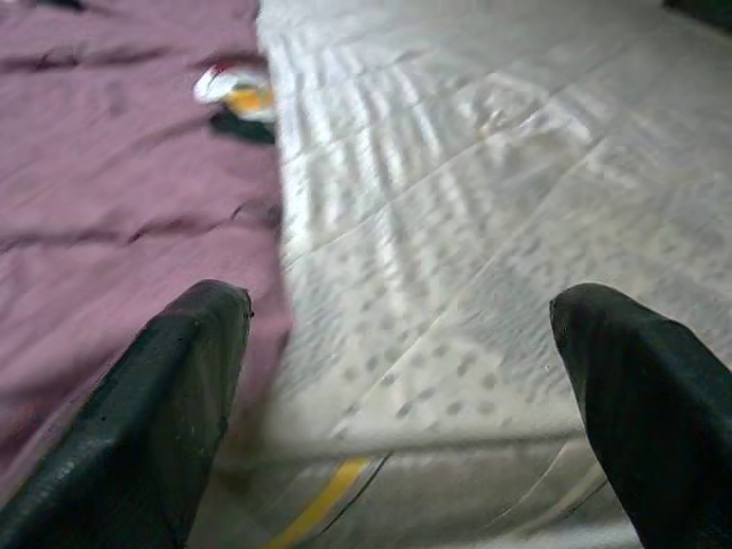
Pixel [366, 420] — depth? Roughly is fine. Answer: About 9 in.
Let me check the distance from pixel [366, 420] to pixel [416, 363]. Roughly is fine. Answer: Roughly 2 in.
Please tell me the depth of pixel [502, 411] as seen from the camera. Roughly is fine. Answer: The camera is 10 in from pixel [502, 411].
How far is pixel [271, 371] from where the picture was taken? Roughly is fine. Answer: It's about 10 in away.
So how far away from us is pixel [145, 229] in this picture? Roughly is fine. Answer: Close to 10 in.
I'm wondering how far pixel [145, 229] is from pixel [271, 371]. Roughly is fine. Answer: It's about 4 in.
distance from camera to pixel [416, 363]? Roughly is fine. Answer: Estimated at 10 in.
